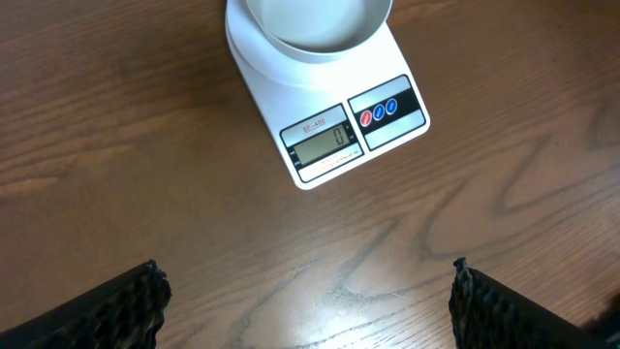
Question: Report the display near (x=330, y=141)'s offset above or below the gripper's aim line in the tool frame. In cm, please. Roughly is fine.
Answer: down: 3 centimetres

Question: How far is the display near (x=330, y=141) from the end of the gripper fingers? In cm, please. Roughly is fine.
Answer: 22 centimetres

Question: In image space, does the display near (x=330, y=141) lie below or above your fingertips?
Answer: above

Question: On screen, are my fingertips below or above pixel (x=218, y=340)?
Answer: above

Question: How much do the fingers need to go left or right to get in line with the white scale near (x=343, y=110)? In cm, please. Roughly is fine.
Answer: right: 3 centimetres

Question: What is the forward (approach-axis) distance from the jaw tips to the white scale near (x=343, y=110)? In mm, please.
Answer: 230 millimetres

